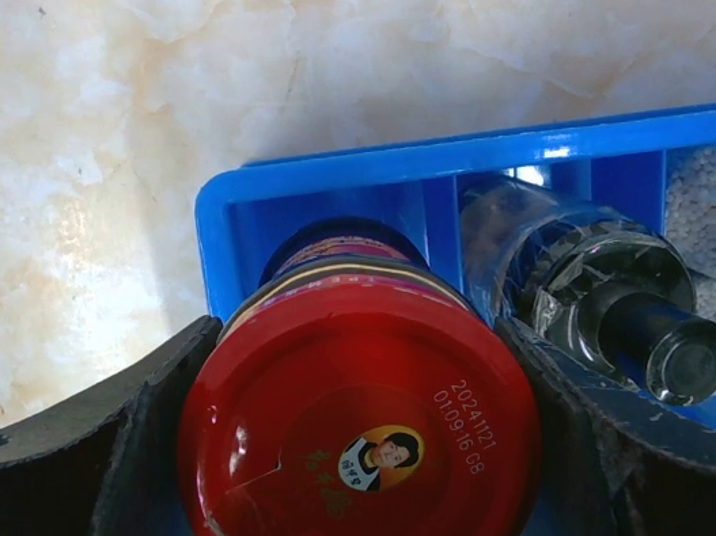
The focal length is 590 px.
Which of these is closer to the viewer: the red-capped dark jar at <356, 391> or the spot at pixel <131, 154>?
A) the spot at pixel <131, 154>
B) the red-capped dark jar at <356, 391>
B
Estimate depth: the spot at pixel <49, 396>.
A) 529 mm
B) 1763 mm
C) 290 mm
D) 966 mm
C
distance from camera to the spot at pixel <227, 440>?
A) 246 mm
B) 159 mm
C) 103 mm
C
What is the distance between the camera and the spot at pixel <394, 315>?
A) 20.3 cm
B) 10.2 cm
B
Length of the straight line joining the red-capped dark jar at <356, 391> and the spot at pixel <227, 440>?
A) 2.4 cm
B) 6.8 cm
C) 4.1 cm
A
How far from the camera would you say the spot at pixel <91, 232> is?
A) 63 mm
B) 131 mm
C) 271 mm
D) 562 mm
C
